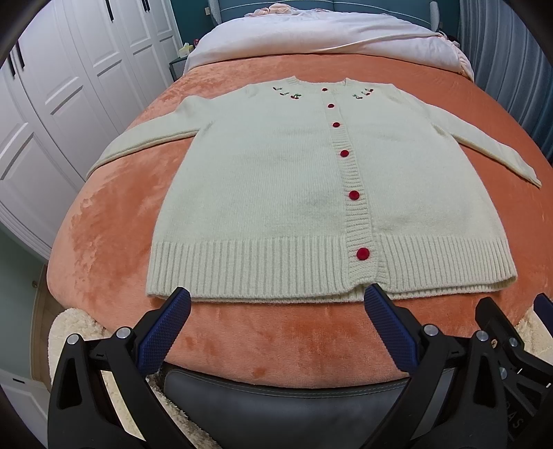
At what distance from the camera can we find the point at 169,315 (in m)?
0.08

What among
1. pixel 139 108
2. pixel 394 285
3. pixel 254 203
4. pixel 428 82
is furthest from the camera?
pixel 139 108

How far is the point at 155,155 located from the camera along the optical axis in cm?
36.4

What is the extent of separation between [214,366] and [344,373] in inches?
4.84

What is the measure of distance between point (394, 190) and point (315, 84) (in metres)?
0.39

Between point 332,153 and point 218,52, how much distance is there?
90.8 centimetres

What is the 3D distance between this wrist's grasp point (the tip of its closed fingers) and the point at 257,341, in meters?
0.09

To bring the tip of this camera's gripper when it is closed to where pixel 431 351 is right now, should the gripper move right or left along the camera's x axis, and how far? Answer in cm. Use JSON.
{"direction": "right", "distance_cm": 5.5}

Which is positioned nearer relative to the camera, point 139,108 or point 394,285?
point 394,285

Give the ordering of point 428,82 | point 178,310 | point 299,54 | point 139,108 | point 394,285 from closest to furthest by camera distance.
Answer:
point 178,310
point 394,285
point 428,82
point 299,54
point 139,108

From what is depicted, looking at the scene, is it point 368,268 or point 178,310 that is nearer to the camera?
point 178,310

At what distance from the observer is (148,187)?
0.31 m

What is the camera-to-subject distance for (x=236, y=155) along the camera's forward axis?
1.023 feet

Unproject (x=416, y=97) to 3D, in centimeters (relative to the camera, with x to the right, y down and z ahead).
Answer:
(41.0, -37.0, 42.6)

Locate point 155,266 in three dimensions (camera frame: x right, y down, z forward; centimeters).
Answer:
(-13.6, 4.7, 21.4)

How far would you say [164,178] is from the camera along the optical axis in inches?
12.58

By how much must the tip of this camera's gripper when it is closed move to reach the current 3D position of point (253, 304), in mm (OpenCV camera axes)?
(-20, 43, 69)

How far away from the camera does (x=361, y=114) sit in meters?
0.35

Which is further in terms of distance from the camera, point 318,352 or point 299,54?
point 299,54

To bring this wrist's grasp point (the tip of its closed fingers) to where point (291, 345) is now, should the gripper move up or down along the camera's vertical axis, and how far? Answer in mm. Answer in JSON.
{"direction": "down", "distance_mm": 76}

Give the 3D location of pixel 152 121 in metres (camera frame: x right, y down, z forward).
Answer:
(-0.322, -0.276, 0.445)

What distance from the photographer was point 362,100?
1.289 ft

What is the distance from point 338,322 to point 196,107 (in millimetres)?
512

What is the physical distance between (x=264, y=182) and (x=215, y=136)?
162mm

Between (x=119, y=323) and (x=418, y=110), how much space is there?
686mm

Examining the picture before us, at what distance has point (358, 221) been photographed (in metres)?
0.23

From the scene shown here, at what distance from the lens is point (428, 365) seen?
0.144ft
